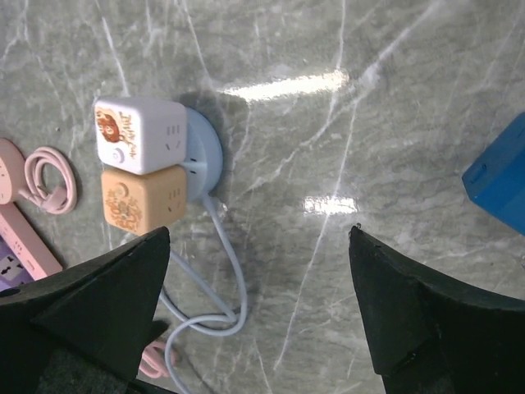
(1) Which side edge, left or right, could the tan cube plug reach only after the longer sideways trip?
Solution: right
(2) If the tan cube plug slid a bit leftward in the camera's view, would the room between it and the gripper become smaller or larger?
Solution: larger
(3) Using the usual image convention with the origin at the top-left corner, which has a smaller row index: the white cube socket or the tan cube plug?
Solution: the white cube socket
(4) Suppose the white cube socket gets bumped leftward in the photo. Does that move it toward the centre?
Solution: no
